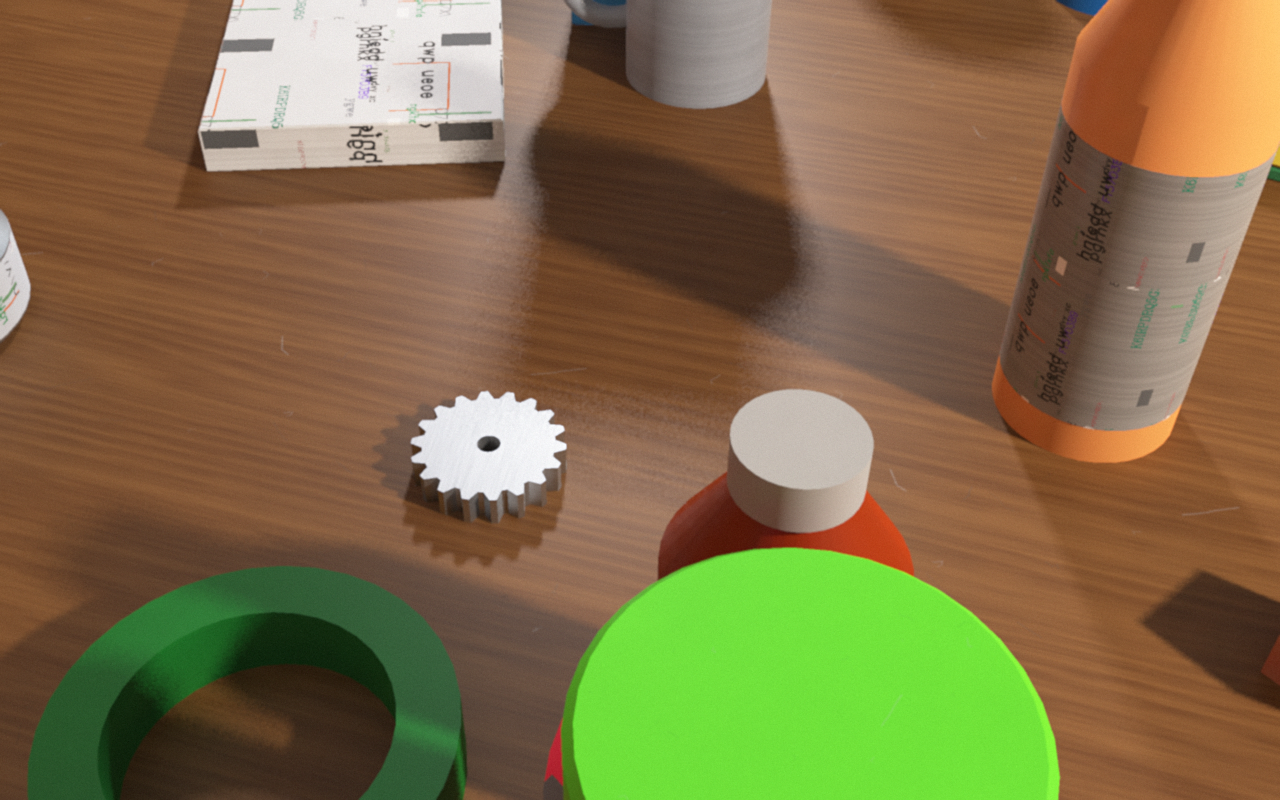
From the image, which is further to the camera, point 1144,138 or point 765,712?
point 1144,138

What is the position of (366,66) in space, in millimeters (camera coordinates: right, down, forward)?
(-121, -147, 622)

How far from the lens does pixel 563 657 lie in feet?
1.360

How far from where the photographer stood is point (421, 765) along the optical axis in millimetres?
359

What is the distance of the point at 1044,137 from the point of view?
626mm

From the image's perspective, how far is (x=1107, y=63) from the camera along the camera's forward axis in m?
0.397

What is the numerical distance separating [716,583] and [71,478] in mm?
294

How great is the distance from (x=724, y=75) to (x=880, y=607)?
1.395 feet

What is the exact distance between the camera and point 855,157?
0.612 metres

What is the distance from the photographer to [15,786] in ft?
1.248

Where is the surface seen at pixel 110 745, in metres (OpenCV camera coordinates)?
(-0.140, 0.091, 0.372)

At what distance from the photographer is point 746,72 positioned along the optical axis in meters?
0.637

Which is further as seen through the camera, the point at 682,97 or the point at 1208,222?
the point at 682,97

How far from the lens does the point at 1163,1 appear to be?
384mm

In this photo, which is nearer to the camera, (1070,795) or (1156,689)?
(1070,795)

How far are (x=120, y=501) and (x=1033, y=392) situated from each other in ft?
0.993

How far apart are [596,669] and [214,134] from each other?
41.7 cm
